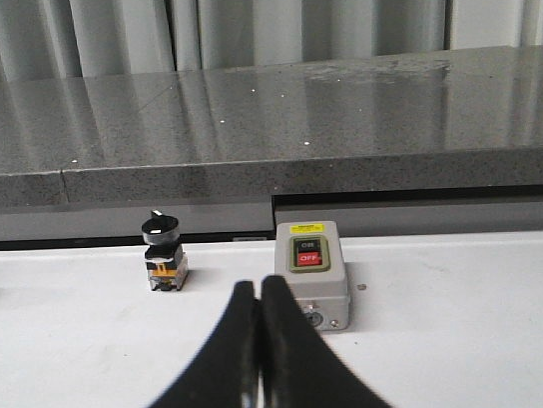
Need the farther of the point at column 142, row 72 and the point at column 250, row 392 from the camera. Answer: That's the point at column 142, row 72.
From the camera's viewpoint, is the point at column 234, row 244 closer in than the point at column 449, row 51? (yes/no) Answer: yes
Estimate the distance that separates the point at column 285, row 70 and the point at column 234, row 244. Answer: Best guess: 54.8 cm.
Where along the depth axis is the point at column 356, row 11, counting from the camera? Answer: It's roughly 106.3 cm from the lens.
